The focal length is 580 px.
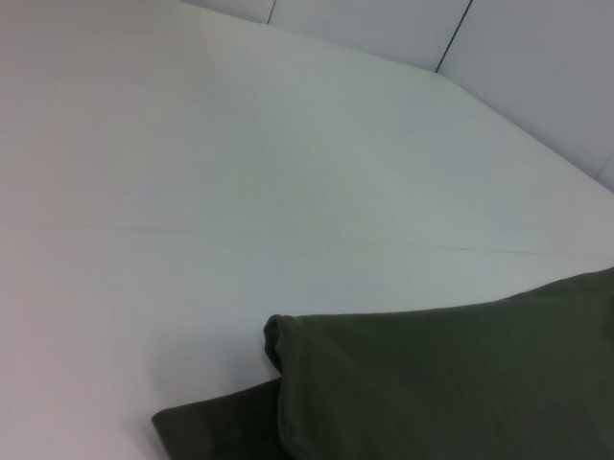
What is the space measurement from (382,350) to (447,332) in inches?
2.38

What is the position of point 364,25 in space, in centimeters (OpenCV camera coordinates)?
(10.9, -36.1, 101.4)

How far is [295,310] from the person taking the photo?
324 mm

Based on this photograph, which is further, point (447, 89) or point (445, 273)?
point (447, 89)

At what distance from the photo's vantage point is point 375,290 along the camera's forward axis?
37.4 cm

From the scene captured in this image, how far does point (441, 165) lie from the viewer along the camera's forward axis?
66.1 cm

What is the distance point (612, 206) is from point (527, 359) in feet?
1.738

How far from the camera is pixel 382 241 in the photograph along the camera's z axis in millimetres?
437

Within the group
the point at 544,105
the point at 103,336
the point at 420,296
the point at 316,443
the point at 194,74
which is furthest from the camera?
the point at 544,105

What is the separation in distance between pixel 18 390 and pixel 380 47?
3.150 feet

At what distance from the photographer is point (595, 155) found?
2.975 ft

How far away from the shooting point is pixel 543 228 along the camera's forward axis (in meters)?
0.605

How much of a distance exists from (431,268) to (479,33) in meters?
0.802

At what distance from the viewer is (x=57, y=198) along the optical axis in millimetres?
330

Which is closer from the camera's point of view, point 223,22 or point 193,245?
point 193,245

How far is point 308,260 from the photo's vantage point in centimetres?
37.4

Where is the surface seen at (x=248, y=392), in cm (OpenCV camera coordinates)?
(-2.2, 6.7, 24.7)

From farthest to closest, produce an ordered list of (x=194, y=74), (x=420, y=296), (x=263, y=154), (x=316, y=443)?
(x=194, y=74)
(x=263, y=154)
(x=420, y=296)
(x=316, y=443)

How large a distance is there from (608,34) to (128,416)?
0.933 metres

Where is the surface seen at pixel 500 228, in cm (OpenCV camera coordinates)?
(18.9, -0.5, 55.7)

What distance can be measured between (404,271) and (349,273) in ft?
0.166

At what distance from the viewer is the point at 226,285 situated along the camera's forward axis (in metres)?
0.320
